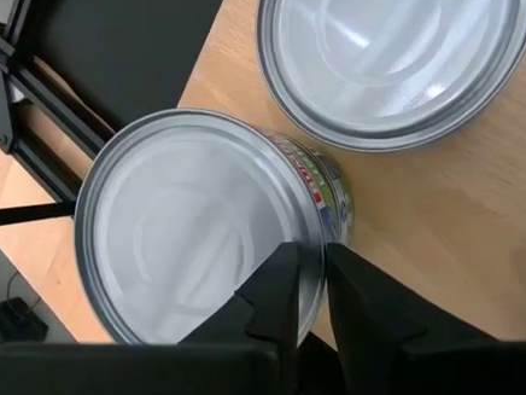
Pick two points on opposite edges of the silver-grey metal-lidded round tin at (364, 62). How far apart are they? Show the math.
Actual span ≈ 8.0 cm
Edge pixels: (261, 62), (518, 62)
Span in the image = 518 - 261 = 257 px
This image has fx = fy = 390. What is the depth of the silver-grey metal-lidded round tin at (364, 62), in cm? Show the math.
Depth = focal length · actual span / span in the image = 390 · 8.0 / 257 = 12.1 cm
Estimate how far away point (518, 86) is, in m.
0.165
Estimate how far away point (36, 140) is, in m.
0.350
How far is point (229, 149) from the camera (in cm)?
10.9
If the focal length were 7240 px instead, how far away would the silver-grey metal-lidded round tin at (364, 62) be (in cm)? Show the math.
Depth = focal length · actual span / span in the image = 7240 · 8.0 / 257 = 225.4 cm
